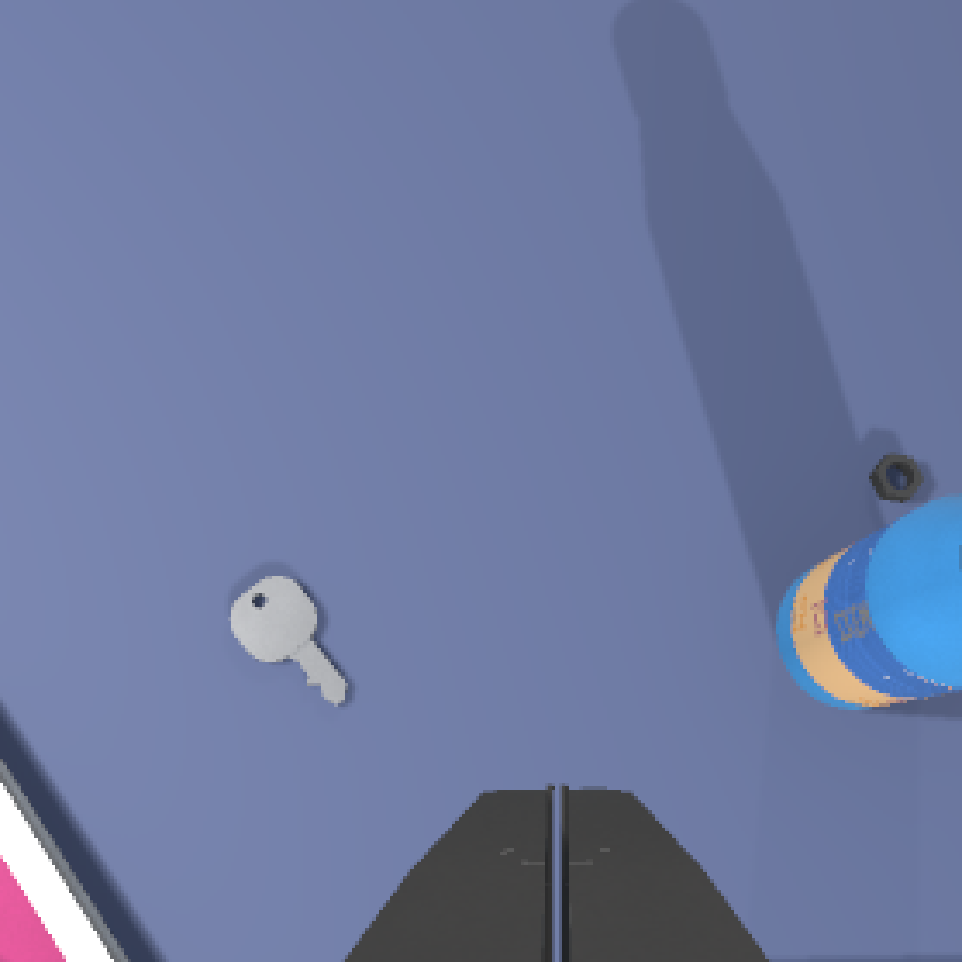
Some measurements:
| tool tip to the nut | 11.0 inches |
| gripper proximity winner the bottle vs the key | the bottle |
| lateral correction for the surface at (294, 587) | left |
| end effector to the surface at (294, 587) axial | 8.3 inches |
